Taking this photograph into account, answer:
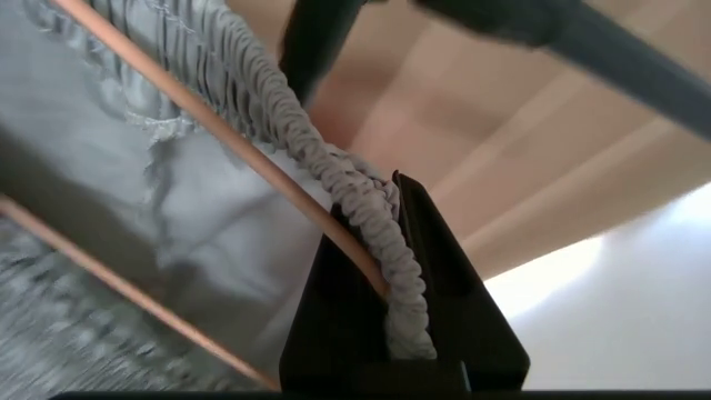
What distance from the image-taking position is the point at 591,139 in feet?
1.771

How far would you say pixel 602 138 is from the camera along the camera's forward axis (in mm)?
534

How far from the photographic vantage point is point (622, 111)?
1.621 feet

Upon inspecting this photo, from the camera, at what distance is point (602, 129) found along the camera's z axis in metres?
0.522

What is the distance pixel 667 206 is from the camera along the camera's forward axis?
62.6 cm

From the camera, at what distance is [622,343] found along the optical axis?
72.9 cm
